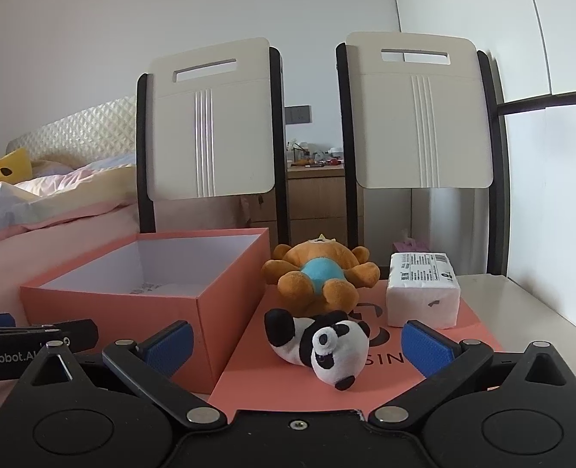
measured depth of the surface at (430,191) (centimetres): 116.4
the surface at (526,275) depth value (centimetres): 47.9
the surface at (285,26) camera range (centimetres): 132.7
